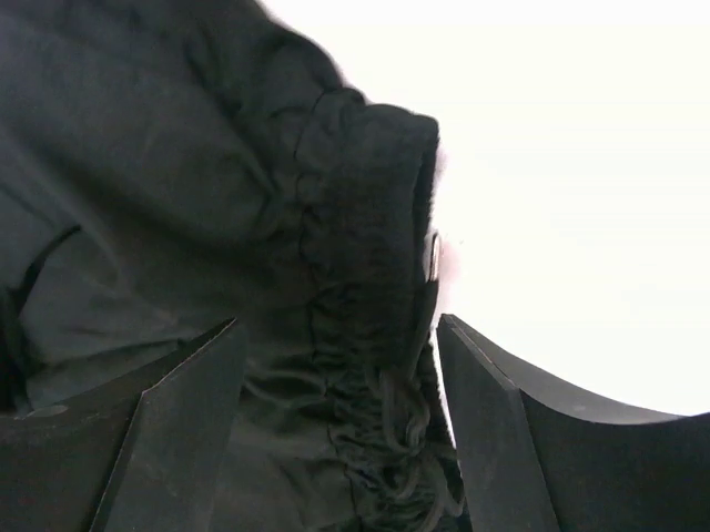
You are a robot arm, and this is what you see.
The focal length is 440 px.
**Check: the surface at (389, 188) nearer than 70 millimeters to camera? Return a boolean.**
False

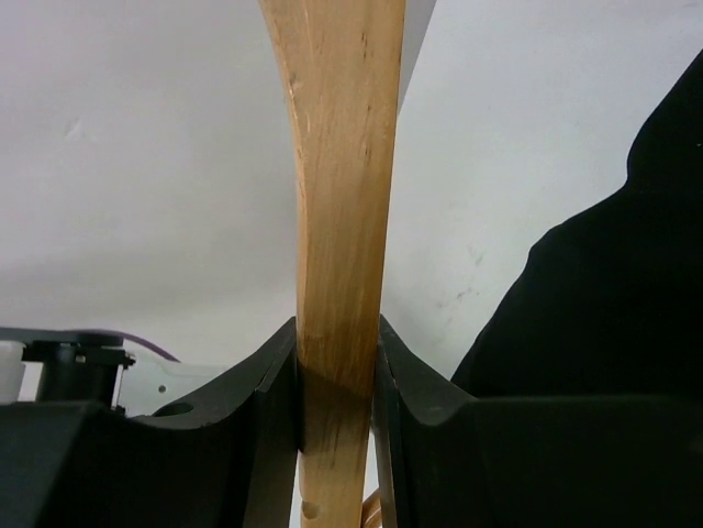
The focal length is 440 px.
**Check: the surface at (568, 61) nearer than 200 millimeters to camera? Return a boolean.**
False

